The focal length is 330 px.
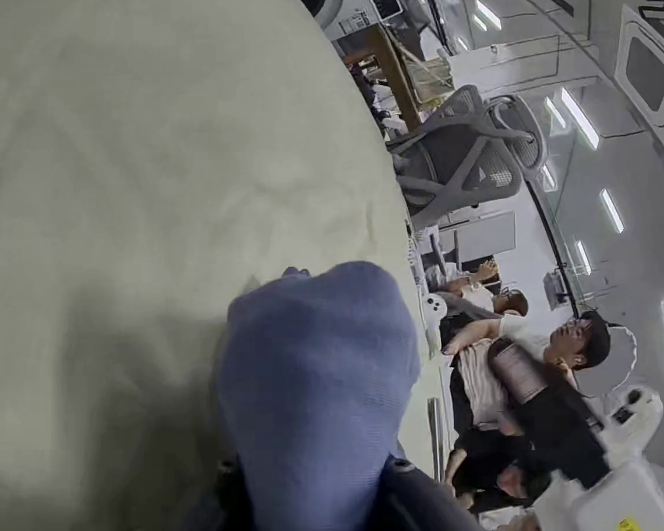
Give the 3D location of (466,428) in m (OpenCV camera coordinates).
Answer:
(0.580, 0.671, 1.217)

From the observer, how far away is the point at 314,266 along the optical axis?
242 millimetres

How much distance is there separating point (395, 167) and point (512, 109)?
506mm

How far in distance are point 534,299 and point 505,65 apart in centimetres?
526.4

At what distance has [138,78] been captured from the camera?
120mm

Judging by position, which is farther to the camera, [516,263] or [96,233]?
[516,263]

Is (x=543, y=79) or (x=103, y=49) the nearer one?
(x=103, y=49)

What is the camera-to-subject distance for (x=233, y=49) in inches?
8.58

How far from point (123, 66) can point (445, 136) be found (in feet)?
4.177

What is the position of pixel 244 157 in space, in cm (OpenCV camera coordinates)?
(-5.2, -6.7, 19.2)

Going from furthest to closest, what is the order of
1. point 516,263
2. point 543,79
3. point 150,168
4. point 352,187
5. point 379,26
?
point 516,263
point 543,79
point 379,26
point 352,187
point 150,168

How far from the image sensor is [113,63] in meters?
0.107

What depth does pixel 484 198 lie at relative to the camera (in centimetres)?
109.6

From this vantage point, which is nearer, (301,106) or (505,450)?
(301,106)

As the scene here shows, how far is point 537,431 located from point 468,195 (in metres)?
1.071

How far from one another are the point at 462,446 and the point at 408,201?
1058 mm

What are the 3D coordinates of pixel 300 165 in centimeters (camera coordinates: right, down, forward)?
(-2.6, -8.6, 27.7)

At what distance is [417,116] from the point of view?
1481 millimetres

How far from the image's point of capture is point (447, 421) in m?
0.704

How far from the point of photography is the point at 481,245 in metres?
5.067

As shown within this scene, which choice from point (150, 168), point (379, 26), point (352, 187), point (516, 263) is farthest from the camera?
point (516, 263)

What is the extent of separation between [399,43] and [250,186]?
135.6 centimetres

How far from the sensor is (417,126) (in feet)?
5.093
